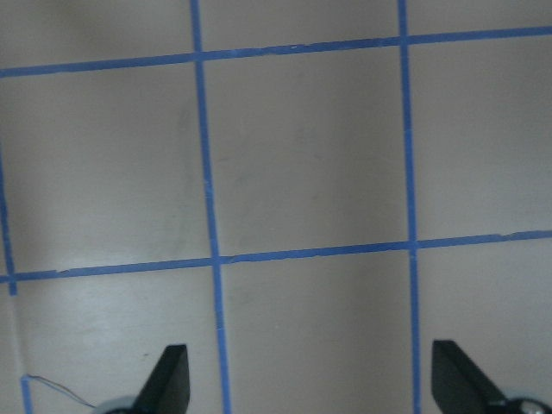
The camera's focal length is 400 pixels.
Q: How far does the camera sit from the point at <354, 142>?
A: approx. 47.0 cm
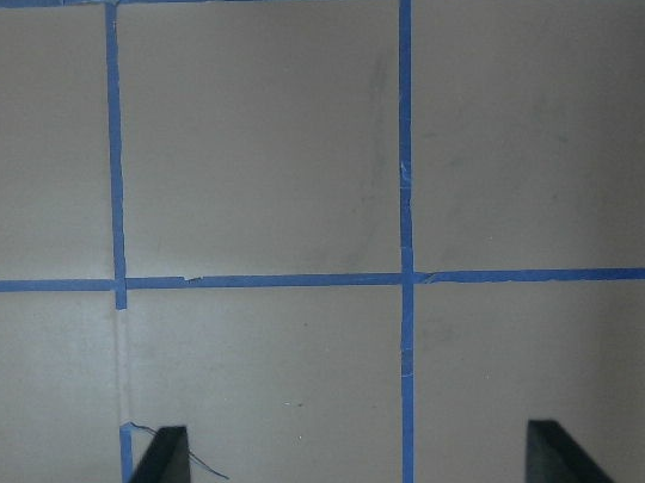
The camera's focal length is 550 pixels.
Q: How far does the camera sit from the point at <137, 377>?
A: approx. 47.7 cm
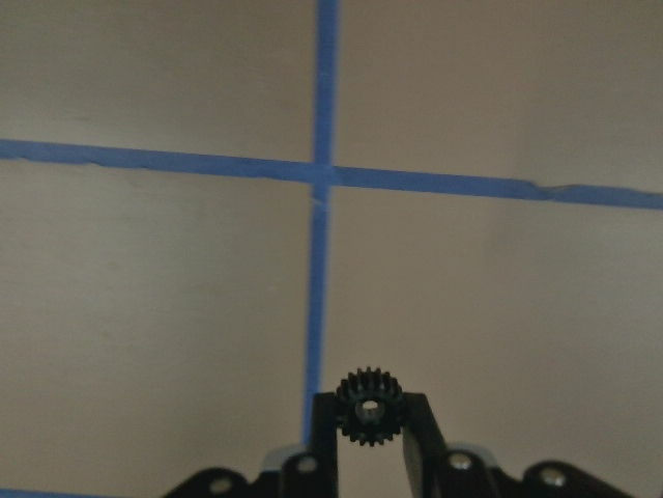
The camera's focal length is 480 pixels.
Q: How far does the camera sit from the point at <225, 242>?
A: approx. 25.9 cm
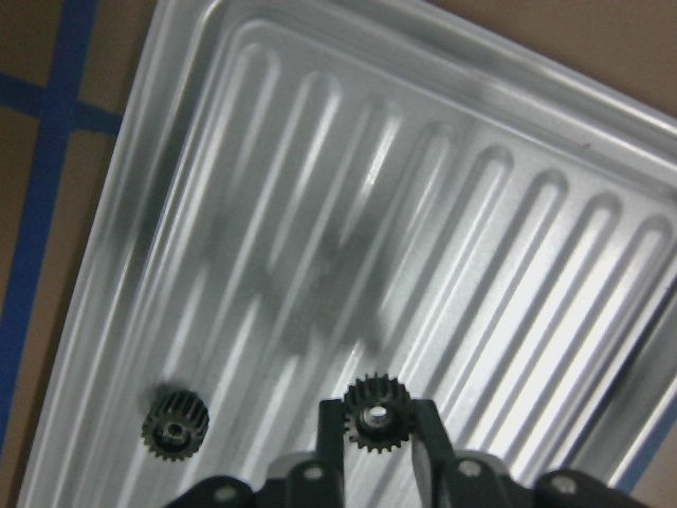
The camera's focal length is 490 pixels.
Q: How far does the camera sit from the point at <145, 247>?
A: approx. 16.6 cm
